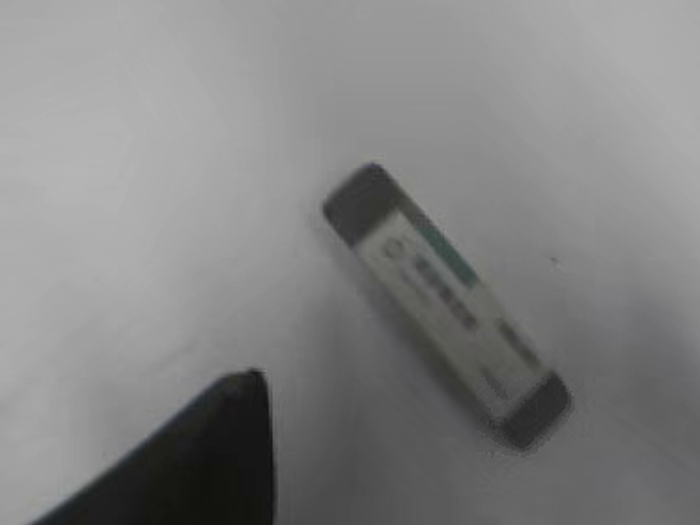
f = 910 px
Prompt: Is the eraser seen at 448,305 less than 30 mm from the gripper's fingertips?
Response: no

